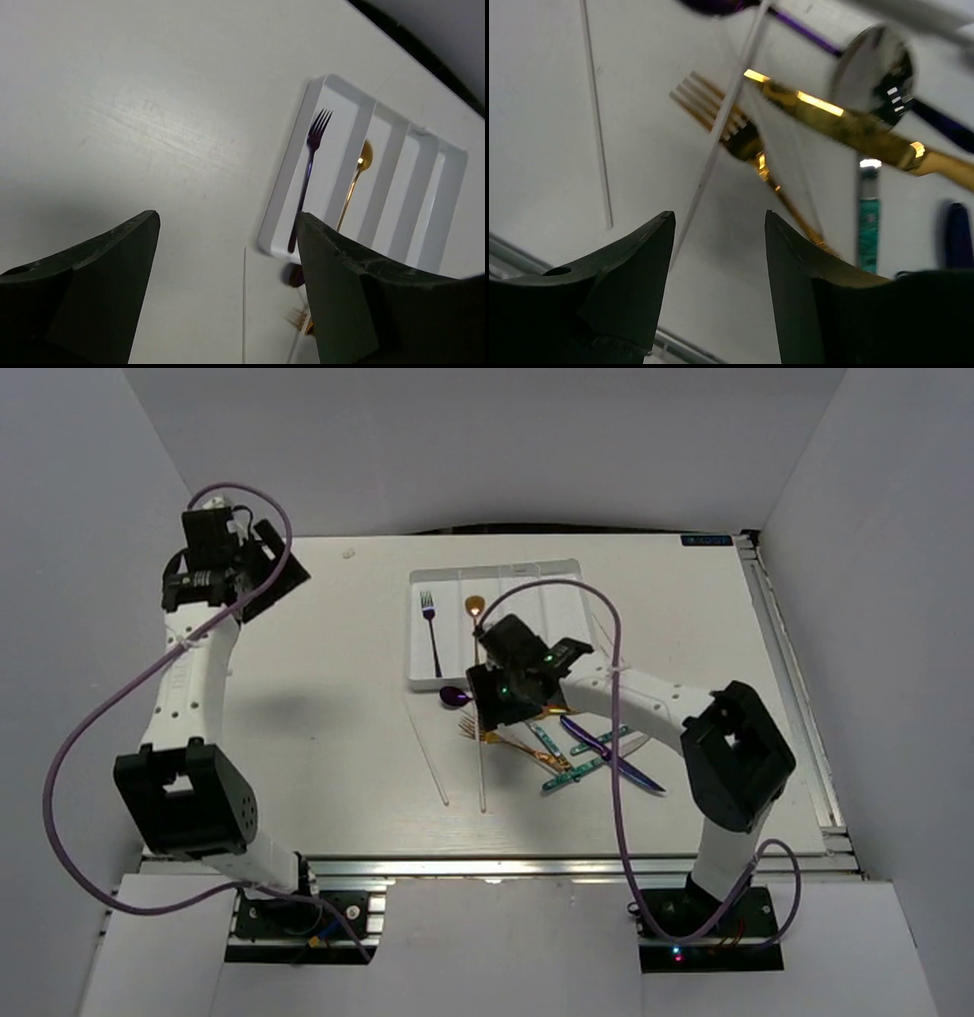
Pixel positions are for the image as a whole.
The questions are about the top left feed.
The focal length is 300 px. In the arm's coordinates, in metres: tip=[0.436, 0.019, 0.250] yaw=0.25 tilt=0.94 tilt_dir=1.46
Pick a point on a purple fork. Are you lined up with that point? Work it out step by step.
Purple fork: pixel (306, 182)
Where the gripper would land, going straight down: (149, 193)
Offset right in the image ≈ 0.225 m
Offset up in the image ≈ 0.011 m
Image right, in the arm's axes = (cos(yaw), sin(yaw)) = (cos(0.25), sin(0.25)) = (0.969, 0.247)
Image up, in the arm's axes = (-sin(yaw), cos(yaw)) = (-0.247, 0.969)
Move = offset right * image right + offset up * image up = 0.225 * (0.969, 0.247) + 0.011 * (-0.247, 0.969) = (0.215, 0.066) m
Target = tip + move = (0.436, 0.019) + (0.215, 0.066) = (0.651, 0.085) m
Length of the move = sqrt(0.215^2 + 0.066^2) = 0.225 m
Lined up (within 0.02 m)? 0.225 >= 0.02, so no
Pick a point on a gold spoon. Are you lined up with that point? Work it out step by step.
Gold spoon: pixel (366, 157)
Where the gripper would land, going straight down: (149, 193)
Offset right in the image ≈ 0.332 m
Offset up in the image ≈ 0.051 m
Image right, in the arm's axes = (cos(yaw), sin(yaw)) = (cos(0.25), sin(0.25)) = (0.969, 0.247)
Image up, in the arm's axes = (-sin(yaw), cos(yaw)) = (-0.247, 0.969)
Move = offset right * image right + offset up * image up = 0.332 * (0.969, 0.247) + 0.051 * (-0.247, 0.969) = (0.309, 0.131) m
Target = tip + move = (0.436, 0.019) + (0.309, 0.131) = (0.745, 0.150) m
Length of the move = sqrt(0.309^2 + 0.131^2) = 0.336 m
Lined up (within 0.02 m)? 0.336 >= 0.02, so no
